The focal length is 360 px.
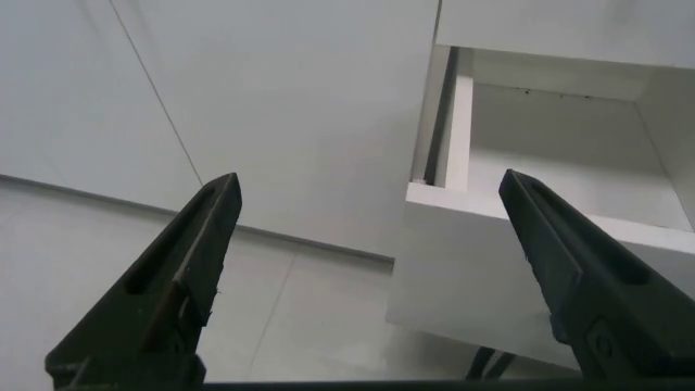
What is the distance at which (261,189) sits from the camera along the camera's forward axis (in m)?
0.624

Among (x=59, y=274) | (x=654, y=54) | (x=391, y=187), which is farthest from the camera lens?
(x=59, y=274)

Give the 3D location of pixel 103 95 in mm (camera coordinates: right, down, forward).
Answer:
(-366, -158, 542)

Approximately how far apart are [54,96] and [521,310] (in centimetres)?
72.4

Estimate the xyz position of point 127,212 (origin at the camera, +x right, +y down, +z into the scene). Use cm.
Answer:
(-54.7, 3.6, 89.9)

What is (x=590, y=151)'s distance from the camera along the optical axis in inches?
19.75

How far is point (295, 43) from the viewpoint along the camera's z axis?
1.313 feet

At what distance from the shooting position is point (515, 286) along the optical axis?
0.900 feet

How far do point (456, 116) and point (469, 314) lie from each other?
0.614ft

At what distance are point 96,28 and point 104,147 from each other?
0.261 meters

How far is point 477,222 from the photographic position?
233 mm

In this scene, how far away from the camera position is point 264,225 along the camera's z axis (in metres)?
0.715

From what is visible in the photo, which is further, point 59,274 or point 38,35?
point 59,274

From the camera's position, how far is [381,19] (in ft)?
1.171

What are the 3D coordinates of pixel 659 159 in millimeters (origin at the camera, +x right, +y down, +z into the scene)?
(434, -53, 482)

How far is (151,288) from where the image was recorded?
7.9cm

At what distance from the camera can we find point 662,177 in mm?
466

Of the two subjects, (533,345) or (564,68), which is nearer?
(533,345)

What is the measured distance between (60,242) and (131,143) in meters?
0.444

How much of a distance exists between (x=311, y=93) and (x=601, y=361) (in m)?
0.417

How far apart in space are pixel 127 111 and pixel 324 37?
36.2 centimetres

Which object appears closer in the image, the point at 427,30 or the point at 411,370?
the point at 427,30

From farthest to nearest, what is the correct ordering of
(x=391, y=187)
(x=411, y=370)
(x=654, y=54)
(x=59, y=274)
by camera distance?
(x=59, y=274), (x=411, y=370), (x=391, y=187), (x=654, y=54)
